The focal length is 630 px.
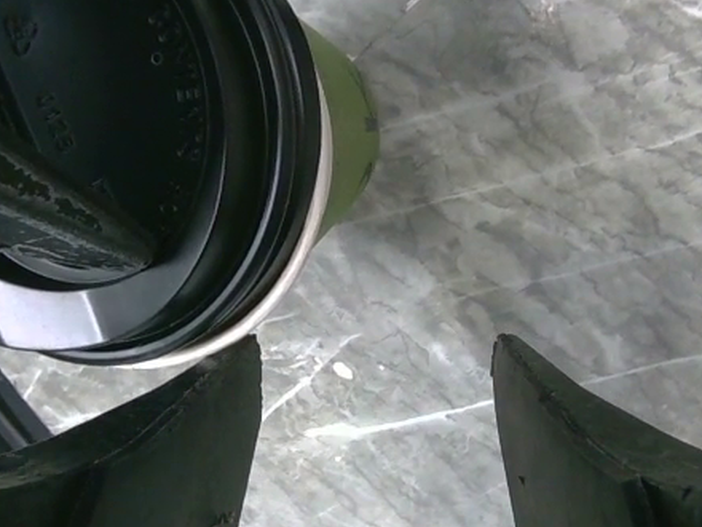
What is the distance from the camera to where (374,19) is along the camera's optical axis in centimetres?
21.1

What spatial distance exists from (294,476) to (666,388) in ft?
0.49

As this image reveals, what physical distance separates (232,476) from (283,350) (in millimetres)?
127

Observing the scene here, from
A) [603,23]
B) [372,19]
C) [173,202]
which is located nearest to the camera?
[173,202]

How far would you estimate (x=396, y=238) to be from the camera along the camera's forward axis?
0.23m

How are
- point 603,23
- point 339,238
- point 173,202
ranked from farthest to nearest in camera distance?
point 339,238
point 603,23
point 173,202

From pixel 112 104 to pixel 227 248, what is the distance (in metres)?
0.03

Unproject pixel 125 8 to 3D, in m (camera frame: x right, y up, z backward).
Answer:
(-0.036, 0.041, -0.104)

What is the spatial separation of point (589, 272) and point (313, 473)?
136 mm

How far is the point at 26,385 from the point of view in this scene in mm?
290

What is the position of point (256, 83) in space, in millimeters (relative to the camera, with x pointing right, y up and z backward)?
(-15, 29, -104)

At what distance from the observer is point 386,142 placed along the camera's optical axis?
0.22 m

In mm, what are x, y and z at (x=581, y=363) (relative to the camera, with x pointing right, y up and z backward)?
(81, -35, -215)

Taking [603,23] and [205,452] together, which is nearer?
[205,452]

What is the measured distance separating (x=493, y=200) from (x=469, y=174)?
12 mm

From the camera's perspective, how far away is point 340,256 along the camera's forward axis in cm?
23.3

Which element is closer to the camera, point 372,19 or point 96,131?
point 96,131

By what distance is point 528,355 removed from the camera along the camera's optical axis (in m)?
0.12

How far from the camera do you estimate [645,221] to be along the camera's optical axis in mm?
199

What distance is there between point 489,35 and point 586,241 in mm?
75

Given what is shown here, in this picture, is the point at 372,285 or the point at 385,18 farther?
the point at 372,285

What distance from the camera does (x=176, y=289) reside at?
0.11 m

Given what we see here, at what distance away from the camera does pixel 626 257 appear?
204mm
